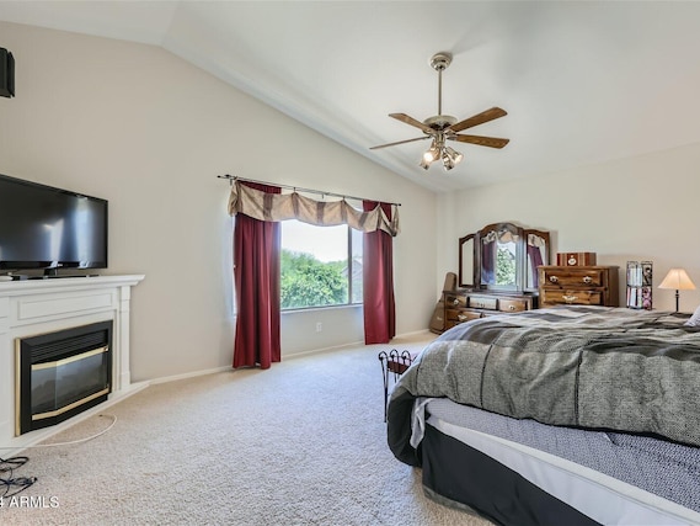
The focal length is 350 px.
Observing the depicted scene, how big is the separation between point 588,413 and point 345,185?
406cm

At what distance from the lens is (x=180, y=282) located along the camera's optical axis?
3.64m

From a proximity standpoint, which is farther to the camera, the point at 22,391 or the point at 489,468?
the point at 22,391

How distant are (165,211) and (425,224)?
3.80 metres

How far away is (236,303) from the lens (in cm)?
390

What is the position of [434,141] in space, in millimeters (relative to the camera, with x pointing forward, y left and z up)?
(2699, -658, 938)

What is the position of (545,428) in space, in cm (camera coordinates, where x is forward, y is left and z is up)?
(134, -76, -64)

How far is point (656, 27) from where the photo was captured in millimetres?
2323

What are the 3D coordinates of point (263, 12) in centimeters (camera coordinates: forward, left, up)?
(289, 69, 203)

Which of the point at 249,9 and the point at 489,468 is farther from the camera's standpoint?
the point at 249,9

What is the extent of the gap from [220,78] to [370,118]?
169cm

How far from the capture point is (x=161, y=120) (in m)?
3.54

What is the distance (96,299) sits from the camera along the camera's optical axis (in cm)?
295

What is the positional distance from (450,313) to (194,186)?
3.87 meters

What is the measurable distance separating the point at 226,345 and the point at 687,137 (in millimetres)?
5180

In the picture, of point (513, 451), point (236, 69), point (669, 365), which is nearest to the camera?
point (669, 365)

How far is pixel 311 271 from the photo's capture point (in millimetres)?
4692

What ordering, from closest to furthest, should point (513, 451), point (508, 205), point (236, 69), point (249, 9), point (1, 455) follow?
point (513, 451) → point (1, 455) → point (249, 9) → point (236, 69) → point (508, 205)

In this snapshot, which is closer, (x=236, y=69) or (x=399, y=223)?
(x=236, y=69)

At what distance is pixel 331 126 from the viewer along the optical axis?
432cm

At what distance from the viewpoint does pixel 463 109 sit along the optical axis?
3494 mm

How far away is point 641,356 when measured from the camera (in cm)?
122

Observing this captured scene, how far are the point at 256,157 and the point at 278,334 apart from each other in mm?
2077
